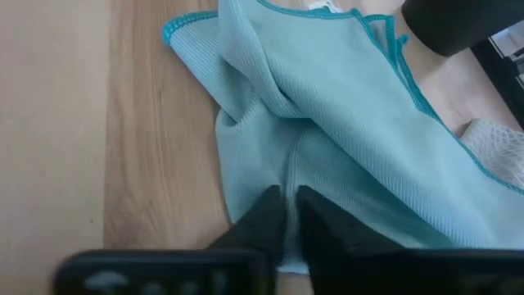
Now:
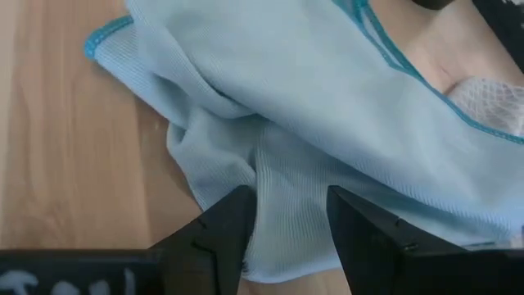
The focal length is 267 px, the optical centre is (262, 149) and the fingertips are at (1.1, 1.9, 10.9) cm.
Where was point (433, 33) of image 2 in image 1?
[444, 76]
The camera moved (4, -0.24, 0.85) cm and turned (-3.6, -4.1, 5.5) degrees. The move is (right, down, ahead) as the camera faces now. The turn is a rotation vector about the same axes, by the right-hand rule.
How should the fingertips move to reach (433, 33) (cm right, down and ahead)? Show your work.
Match in image 1: (444, 76)
Lens distortion: small
Without the rotation = (444, 76) rotated by (3.6, 4.1, -5.5) degrees = (469, 34)
Shift in x = 469 - 433 = 36 px
Pixels from centre = 469 - 262 = 207 px
Depth = (focal length * move right - pixels from centre * move ahead) / shift = (267 * 4 - 207 * 0.85) / 36 = (1068 - 175.95) / 36 = 892.05 / 36 = 24.8 cm
Right of the camera ~ 16.1 cm
Down from the camera ~ -10.9 cm
From the fingertips = (right, down, depth) - fingertips = (16.1, -10.9, 24.8) - (1.1, 1.9, 10.9) = (15.0, -12.8, 13.9) cm
Between the fingers? no
